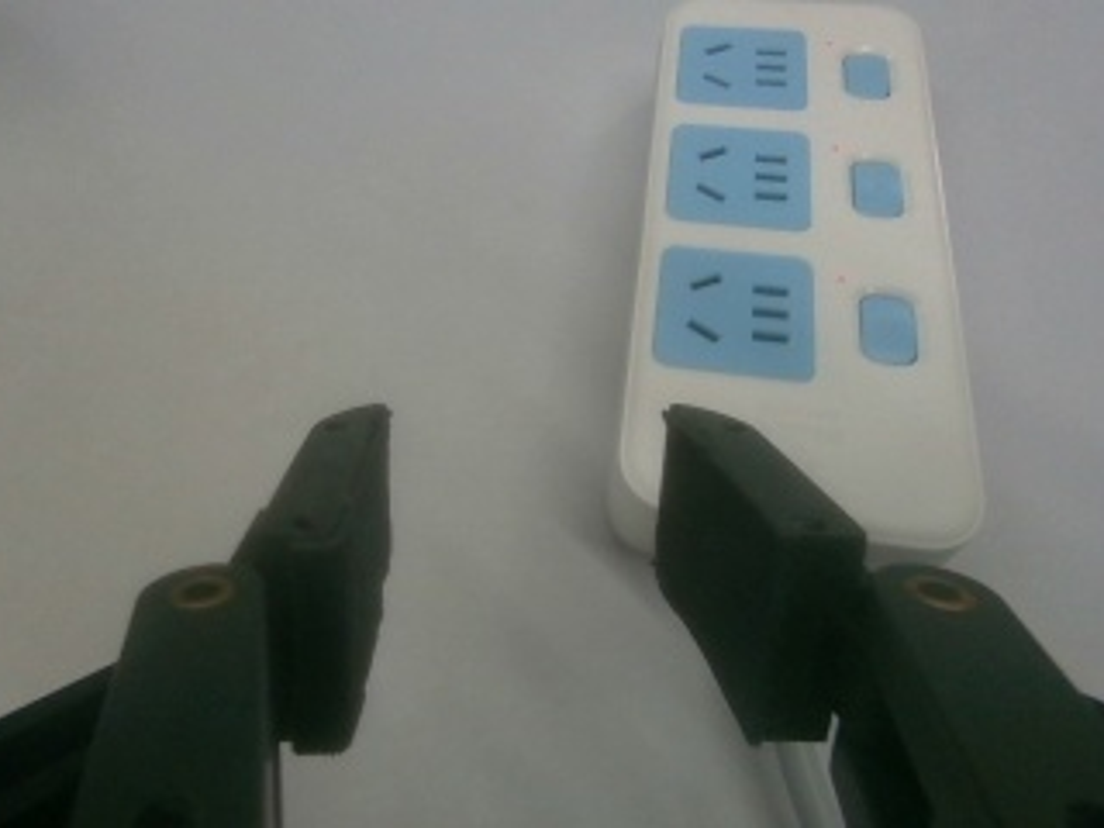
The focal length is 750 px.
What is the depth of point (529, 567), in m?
0.173
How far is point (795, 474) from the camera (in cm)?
8.2
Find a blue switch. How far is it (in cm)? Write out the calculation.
Pixel: (884, 312)
Endpoints: (860, 329), (915, 329)
Apparent size = 915 - 860 = 55 px
Actual size ~ 1.2 cm
Depth = focal length * actual size / apparent size = 750 * 1.2 / 55 = 16.4 cm
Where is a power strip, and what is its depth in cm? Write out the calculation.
Pixel: (795, 332)
Endpoints: (641, 273), (955, 285)
Apparent size = sqrt((955 - 641)**2 + (285 - 273)**2) = 314 px
Actual size ~ 7.0 cm
Depth = focal length * actual size / apparent size = 750 * 7.0 / 314 = 16.7 cm
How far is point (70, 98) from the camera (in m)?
0.267
